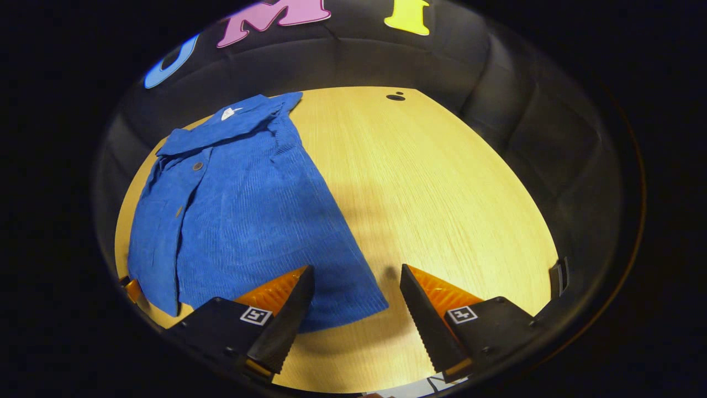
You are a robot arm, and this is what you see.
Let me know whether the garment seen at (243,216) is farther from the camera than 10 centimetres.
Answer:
Yes
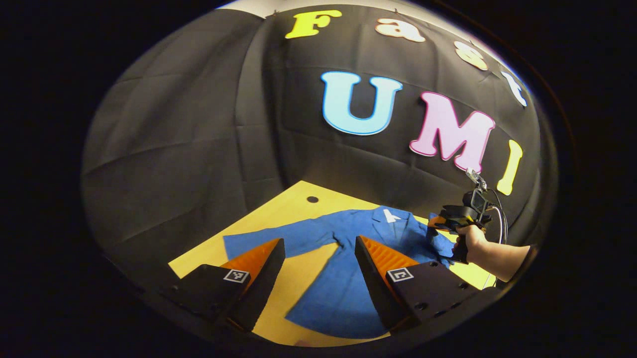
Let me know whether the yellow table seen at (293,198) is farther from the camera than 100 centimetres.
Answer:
No
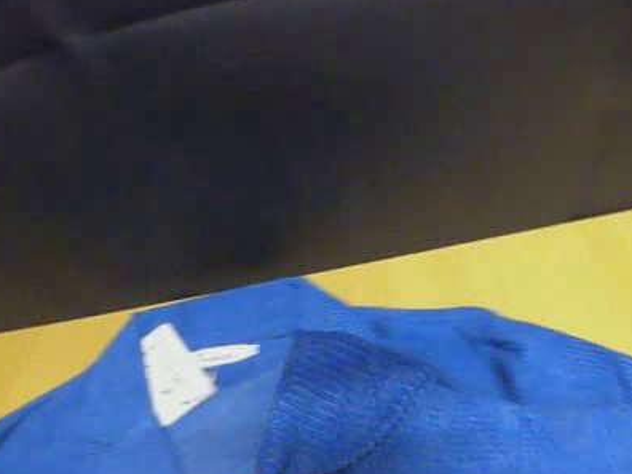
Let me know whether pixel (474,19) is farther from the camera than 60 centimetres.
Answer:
No
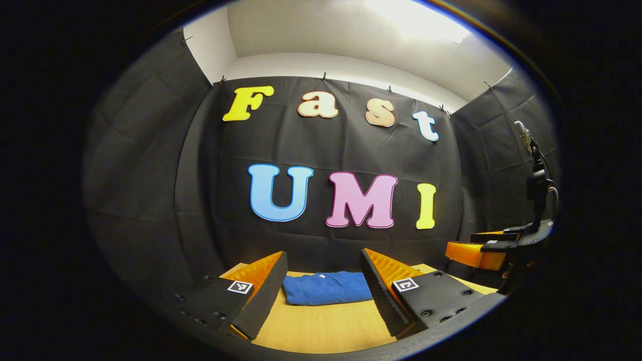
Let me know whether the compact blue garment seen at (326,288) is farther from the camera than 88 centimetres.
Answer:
No
